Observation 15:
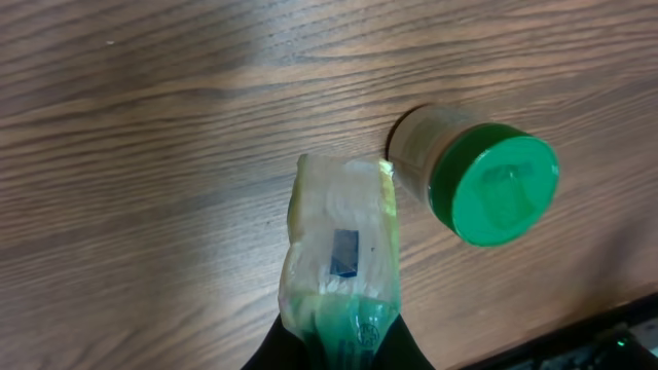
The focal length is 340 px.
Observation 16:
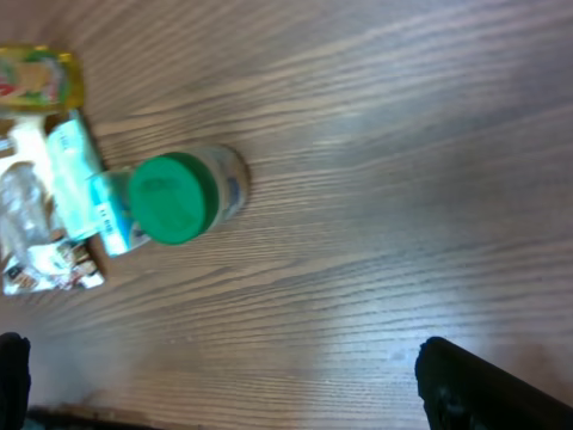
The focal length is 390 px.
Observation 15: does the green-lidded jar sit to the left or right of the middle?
right
